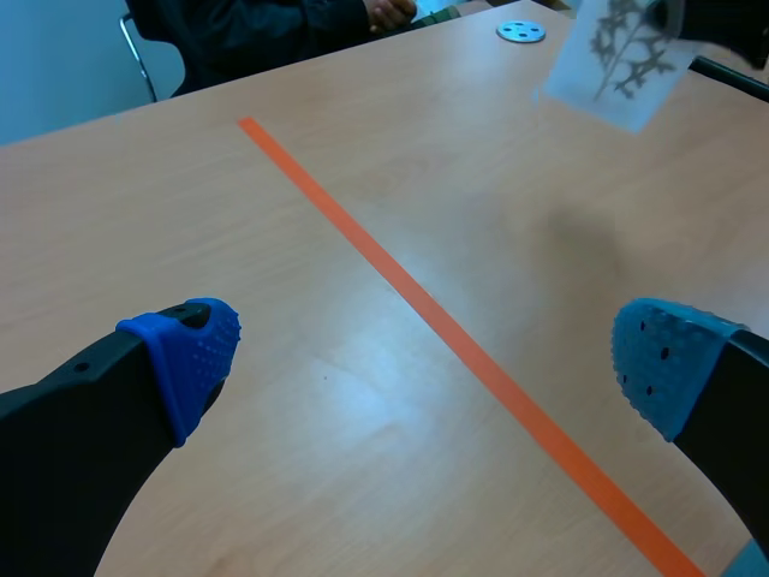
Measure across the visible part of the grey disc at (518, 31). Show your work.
True span ≈ 6.9 cm
Endpoints: (498, 31), (544, 31)
Span in the image = 544 - 498 = 46 px
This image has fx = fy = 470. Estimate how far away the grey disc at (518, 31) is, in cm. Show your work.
Depth = focal length · true span / span in the image = 470 · 6.9 / 46 = 70.5 cm
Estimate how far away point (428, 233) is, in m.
0.427
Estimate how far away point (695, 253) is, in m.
0.424
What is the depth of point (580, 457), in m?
0.304
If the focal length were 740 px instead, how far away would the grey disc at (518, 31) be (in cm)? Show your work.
Depth = focal length · true span / span in the image = 740 · 6.9 / 46 = 111.0 cm
